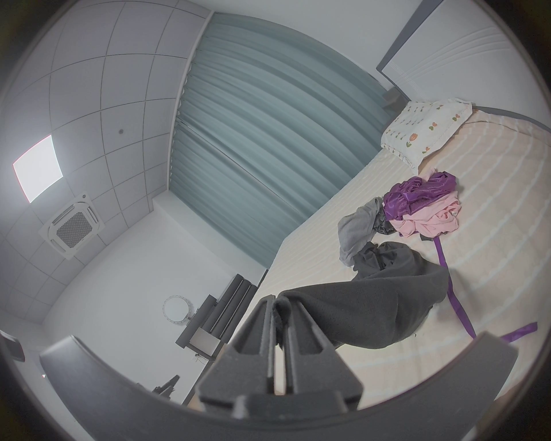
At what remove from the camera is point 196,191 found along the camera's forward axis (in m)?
2.578

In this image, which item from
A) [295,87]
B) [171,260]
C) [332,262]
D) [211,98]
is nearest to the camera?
[332,262]

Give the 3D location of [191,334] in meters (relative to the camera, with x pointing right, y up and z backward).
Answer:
(-1.307, -1.785, -1.787)

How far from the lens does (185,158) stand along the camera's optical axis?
2.223 meters

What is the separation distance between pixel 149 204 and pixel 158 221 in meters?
0.419

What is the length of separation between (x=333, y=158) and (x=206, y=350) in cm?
340.7

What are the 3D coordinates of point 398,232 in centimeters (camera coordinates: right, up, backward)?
(43.3, -4.0, -42.8)

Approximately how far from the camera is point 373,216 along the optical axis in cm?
53.8

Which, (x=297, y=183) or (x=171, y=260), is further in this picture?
(x=171, y=260)

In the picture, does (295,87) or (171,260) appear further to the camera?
(171,260)

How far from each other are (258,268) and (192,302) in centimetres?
146.6

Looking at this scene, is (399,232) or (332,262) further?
(332,262)

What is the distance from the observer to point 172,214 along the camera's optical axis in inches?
105.52

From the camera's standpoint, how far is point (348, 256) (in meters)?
0.541

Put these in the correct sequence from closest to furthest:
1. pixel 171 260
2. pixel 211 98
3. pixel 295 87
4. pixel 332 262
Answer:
pixel 332 262, pixel 295 87, pixel 211 98, pixel 171 260

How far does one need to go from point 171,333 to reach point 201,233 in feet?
6.415

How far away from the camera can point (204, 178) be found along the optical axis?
231.1 cm

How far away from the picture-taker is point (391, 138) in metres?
0.713

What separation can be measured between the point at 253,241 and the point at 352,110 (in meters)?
2.468

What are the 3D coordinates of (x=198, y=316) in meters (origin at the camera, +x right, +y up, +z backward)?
(-1.253, -1.559, -2.008)

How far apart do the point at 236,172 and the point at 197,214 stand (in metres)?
1.565

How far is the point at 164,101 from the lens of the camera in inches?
55.64

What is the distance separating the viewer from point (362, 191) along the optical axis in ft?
2.921
